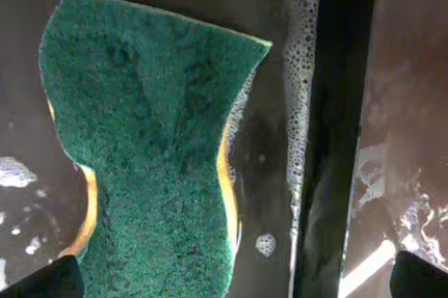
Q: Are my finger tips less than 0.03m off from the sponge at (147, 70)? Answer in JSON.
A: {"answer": false}
